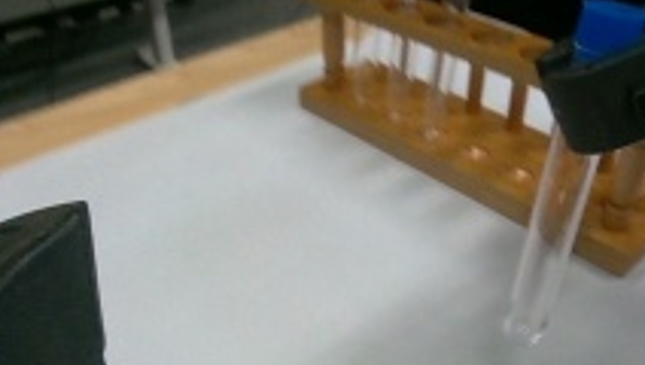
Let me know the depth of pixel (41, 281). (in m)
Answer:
0.075 m
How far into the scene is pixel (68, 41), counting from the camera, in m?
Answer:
2.104 m
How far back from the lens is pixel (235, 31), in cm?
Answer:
219.6 cm
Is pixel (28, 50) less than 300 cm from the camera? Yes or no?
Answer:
Yes
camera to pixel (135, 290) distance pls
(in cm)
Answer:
31.3 cm
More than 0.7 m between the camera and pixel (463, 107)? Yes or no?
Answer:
No
